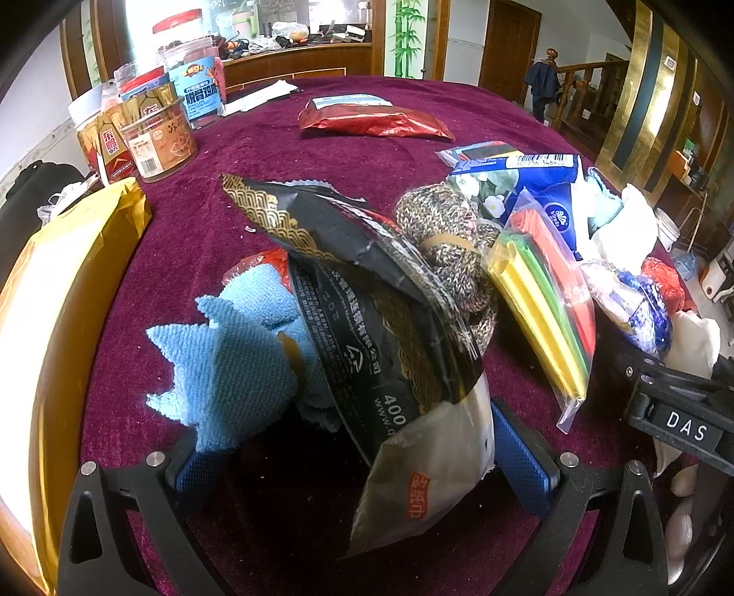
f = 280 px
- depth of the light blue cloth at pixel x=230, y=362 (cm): 7.4
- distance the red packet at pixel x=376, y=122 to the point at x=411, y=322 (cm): 27.9
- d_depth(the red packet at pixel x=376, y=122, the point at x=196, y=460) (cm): 18.7
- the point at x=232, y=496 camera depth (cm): 8.9
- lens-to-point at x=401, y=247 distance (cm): 7.8
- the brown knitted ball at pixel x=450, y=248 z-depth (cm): 10.1
